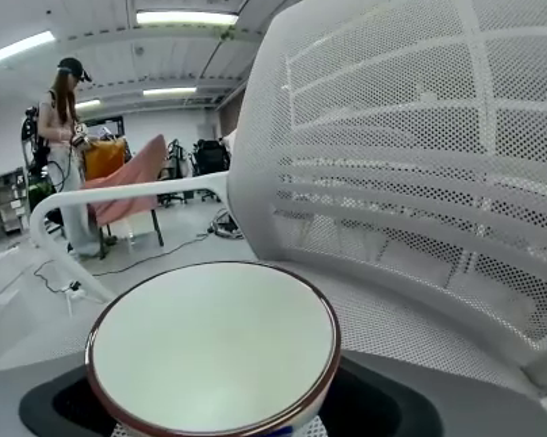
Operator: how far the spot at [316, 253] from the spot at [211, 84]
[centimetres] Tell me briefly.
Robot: They're about 563.8 cm apart.
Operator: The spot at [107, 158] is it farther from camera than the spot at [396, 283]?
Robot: Yes
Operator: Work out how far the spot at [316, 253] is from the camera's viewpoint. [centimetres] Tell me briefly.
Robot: The spot at [316, 253] sits about 28.3 cm away.
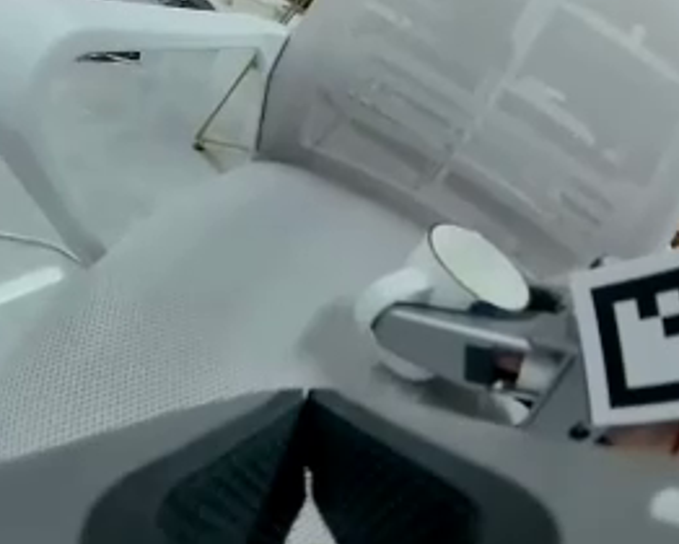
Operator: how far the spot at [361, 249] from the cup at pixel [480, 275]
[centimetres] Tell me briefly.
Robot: They're about 14.0 cm apart.
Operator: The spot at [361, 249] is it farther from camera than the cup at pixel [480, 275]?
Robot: Yes
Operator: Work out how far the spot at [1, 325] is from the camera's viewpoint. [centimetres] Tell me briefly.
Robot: The spot at [1, 325] sits about 48.6 cm away.
